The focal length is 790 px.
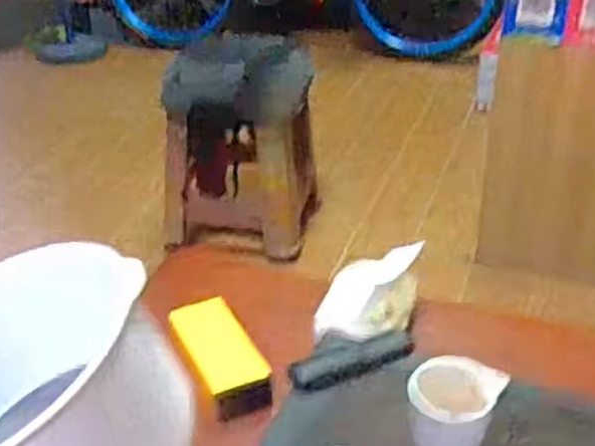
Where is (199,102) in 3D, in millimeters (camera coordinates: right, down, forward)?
(-235, -288, 1879)

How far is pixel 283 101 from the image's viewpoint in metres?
1.860

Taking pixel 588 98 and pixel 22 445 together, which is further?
pixel 588 98

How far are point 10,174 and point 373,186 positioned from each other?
1070 millimetres

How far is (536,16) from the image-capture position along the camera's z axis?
1567 millimetres

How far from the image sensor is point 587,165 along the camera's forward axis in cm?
165.7

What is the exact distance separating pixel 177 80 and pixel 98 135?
674 millimetres

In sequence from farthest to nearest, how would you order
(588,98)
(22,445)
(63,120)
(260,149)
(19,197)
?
(63,120), (19,197), (260,149), (588,98), (22,445)

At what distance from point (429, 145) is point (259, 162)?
774 millimetres

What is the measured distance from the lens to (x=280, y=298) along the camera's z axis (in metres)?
1.495

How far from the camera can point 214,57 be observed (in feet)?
6.121

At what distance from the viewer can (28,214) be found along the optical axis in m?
2.177

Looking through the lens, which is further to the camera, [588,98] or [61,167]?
[61,167]

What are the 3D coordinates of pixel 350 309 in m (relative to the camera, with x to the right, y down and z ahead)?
(0.061, 0.100, 0.912)

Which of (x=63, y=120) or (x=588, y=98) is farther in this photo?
(x=63, y=120)

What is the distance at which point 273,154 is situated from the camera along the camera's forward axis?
1880 millimetres

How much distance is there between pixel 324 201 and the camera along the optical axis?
87.23 inches

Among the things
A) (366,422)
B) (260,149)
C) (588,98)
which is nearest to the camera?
(366,422)

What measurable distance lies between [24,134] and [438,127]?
53.36 inches

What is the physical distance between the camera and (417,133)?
2.549 m

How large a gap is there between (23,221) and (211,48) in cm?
74.9

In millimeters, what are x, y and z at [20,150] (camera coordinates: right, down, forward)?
(-865, -228, 2425)

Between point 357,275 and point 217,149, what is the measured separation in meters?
1.033
